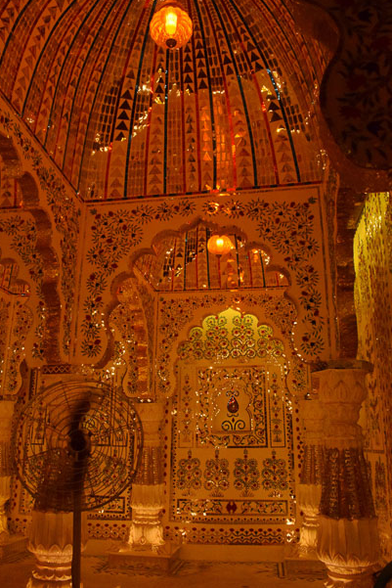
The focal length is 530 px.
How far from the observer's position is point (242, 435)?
8.60m

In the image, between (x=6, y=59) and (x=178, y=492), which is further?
(x=178, y=492)

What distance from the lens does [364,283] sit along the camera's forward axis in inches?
212

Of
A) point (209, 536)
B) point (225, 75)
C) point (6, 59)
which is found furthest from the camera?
point (209, 536)

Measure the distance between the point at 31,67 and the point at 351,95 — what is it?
3341 mm

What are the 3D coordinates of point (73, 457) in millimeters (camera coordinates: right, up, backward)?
(-721, -963, -3151)

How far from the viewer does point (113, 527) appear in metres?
8.45

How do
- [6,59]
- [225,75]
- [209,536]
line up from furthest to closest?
[209,536] → [225,75] → [6,59]

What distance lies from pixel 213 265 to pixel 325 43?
6.83 meters

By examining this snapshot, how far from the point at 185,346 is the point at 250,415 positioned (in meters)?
1.56

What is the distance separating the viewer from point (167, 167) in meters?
5.01

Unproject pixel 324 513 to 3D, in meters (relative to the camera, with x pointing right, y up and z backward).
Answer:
(0.91, -1.56, -3.82)

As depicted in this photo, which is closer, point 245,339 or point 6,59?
point 6,59

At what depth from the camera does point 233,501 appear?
27.4 feet

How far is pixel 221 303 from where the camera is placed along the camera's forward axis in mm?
8463

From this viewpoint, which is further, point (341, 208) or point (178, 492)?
point (178, 492)

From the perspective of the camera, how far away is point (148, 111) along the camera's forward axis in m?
4.94

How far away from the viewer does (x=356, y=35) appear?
1504mm

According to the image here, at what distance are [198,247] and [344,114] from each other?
6608 mm

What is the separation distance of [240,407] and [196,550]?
223cm

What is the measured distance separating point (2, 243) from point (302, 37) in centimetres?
316

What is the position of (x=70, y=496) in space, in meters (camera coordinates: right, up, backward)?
(-0.85, -1.37, -3.62)

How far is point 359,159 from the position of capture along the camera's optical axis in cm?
156
